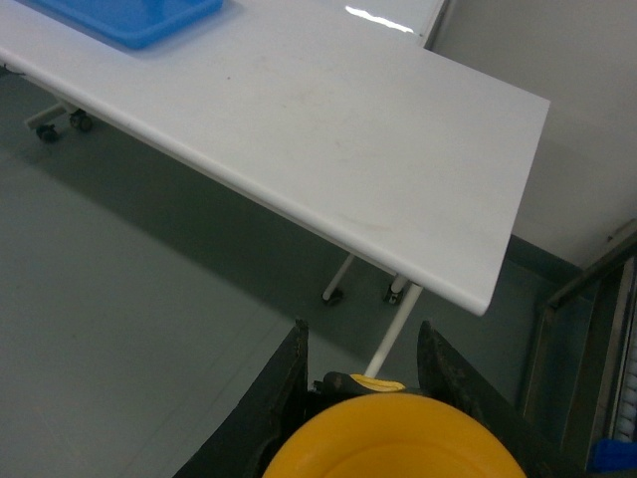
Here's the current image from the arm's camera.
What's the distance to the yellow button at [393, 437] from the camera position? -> 6.3 centimeters
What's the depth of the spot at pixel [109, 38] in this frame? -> 57.9 centimeters
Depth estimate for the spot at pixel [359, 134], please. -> 56.6 centimeters
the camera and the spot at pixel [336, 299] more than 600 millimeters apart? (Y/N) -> Y
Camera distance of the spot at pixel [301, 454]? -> 6.6 centimeters
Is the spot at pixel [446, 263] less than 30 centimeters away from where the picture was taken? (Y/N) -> N
